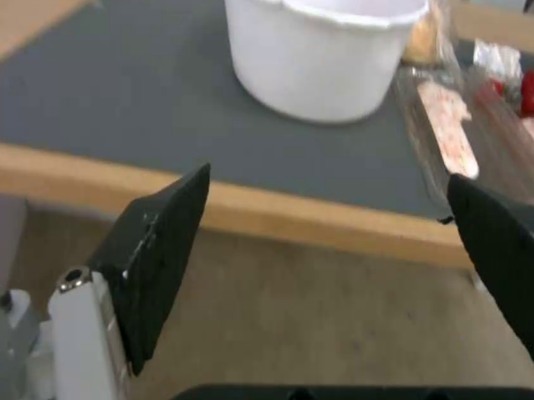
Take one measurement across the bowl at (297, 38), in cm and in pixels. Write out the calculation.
Physical size ≈ 18.0 cm
Endpoints: (229, 38), (409, 38)
Size in pixels = 409 - 229 = 180 px
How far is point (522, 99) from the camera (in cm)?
39.9
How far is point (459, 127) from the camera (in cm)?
33.3
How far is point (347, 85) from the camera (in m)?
0.293
